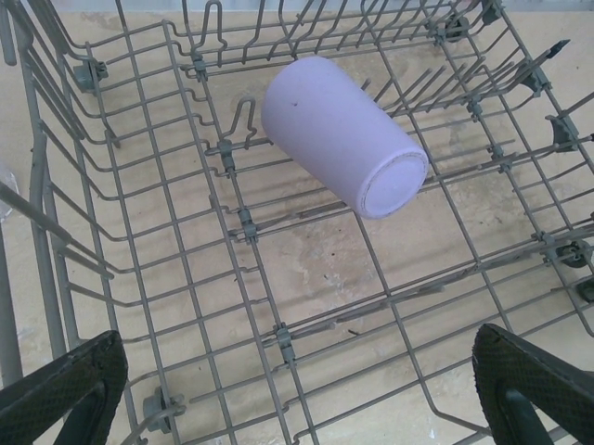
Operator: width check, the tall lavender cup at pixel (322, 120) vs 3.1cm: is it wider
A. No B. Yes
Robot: B
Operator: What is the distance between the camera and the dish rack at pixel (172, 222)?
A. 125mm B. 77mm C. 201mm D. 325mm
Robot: D
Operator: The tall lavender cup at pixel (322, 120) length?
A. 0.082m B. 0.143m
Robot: B
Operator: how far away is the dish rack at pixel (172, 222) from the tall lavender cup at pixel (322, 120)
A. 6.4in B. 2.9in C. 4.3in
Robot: A
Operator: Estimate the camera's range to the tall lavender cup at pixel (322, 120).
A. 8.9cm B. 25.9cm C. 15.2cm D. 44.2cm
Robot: B
